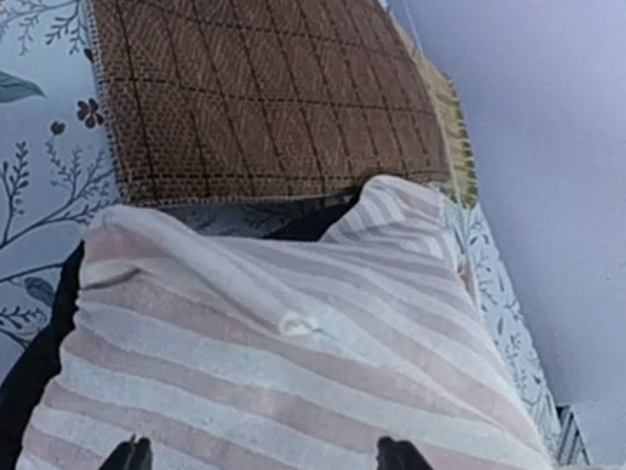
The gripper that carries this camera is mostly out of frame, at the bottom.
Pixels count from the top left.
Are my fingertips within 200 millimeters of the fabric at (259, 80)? No
